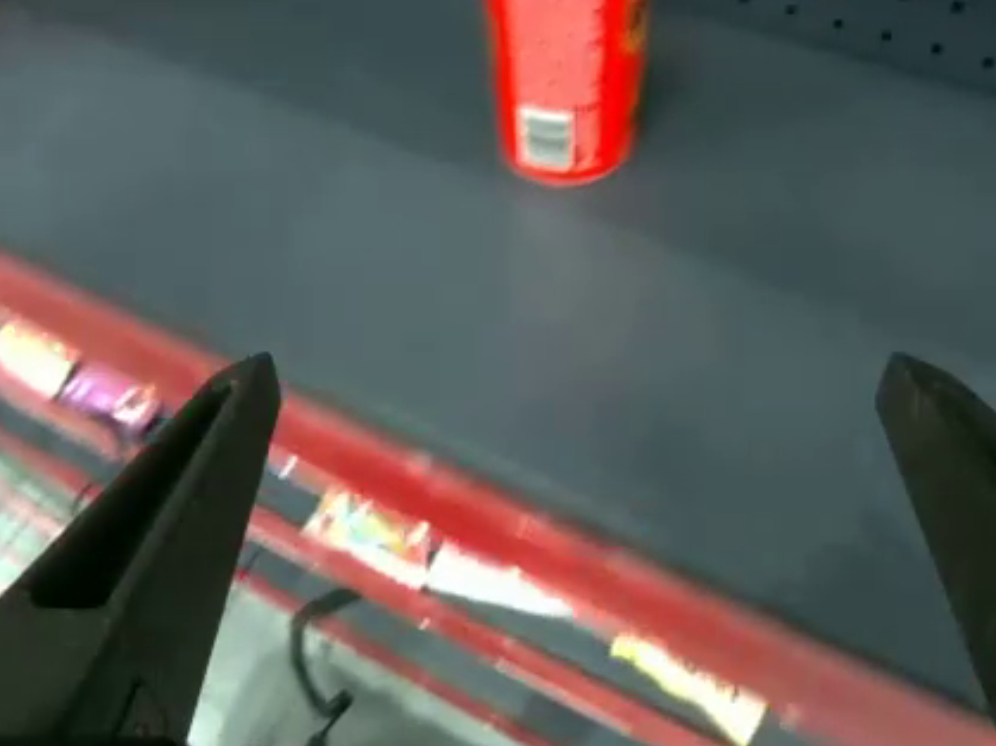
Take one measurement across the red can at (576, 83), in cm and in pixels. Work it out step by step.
Actual size ≈ 6.1 cm
Edges: (498, 83), (640, 83)
Size in the image = 640 - 498 = 142 px
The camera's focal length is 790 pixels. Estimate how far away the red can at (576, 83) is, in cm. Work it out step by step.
Distance from the camera = focal length · actual size / size in the image = 790 · 6.1 / 142 = 33.9 cm
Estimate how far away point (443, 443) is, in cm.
31.7
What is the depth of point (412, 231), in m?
0.366
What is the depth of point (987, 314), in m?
0.331
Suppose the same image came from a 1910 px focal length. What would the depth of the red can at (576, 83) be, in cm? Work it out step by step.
Distance from the camera = focal length · actual size / size in the image = 1910 · 6.1 / 142 = 82.0 cm
